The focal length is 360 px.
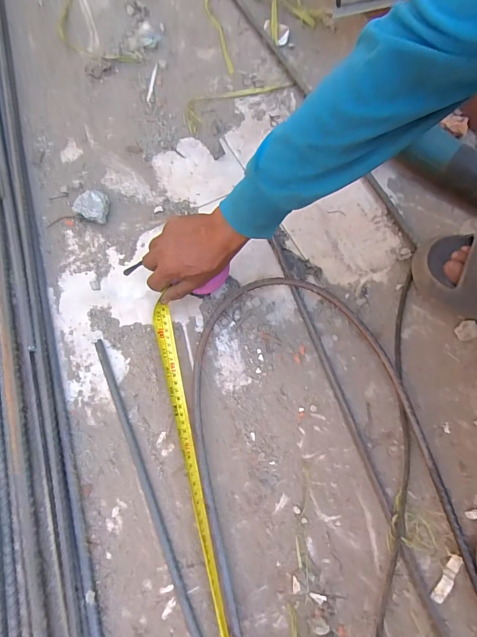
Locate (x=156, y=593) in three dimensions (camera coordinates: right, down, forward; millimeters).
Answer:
(-92, 310, 402)

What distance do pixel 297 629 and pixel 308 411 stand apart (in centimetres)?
23.3

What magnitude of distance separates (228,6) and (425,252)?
2.179ft

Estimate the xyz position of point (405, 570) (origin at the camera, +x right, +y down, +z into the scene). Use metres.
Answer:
(0.193, 0.291, 0.412)

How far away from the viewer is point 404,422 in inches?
17.94

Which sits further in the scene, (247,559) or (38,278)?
(38,278)

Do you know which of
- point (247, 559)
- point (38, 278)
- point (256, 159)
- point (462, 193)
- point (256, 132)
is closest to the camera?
point (256, 159)

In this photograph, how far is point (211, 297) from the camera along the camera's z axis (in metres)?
0.52

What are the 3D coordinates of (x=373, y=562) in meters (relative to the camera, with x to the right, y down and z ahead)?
(0.157, 0.283, 0.413)

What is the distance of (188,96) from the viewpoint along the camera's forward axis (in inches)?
25.37

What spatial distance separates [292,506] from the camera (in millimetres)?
431

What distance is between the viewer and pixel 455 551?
0.41 m

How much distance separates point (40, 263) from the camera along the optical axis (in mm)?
523

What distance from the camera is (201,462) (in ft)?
1.41

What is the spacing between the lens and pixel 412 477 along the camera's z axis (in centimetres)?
44.5

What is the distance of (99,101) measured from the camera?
2.110 feet

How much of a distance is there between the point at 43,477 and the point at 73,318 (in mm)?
206

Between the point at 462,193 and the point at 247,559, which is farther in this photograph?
the point at 462,193

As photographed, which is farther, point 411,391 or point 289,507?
point 411,391

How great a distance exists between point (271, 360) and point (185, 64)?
59.4cm

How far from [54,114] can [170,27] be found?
0.30 m

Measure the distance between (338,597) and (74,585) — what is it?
0.29m

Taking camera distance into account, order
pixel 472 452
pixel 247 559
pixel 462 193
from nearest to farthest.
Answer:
pixel 247 559 → pixel 472 452 → pixel 462 193
